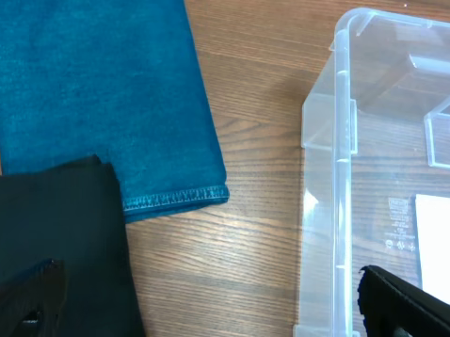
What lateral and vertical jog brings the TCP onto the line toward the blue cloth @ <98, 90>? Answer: Go 12.0 centimetres to the left and 0.4 centimetres up.
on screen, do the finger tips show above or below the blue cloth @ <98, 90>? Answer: The finger tips appear below the blue cloth @ <98, 90> in the camera image.
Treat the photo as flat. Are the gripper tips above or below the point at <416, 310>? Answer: In the photo, the gripper tips are above the point at <416, 310>.
